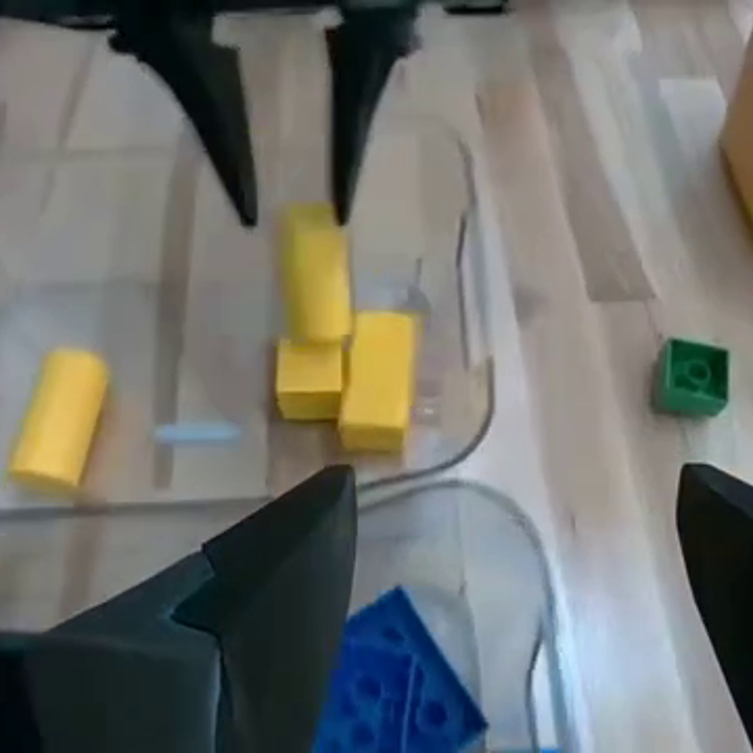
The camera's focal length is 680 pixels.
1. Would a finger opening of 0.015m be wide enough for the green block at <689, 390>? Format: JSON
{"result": false}
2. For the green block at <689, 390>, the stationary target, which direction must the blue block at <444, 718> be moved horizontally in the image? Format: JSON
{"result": "right"}
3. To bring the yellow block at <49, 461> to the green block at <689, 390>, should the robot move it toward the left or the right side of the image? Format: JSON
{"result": "right"}
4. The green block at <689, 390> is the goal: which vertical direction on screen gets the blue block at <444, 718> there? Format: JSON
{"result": "up"}
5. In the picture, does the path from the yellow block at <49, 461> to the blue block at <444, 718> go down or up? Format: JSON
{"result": "down"}
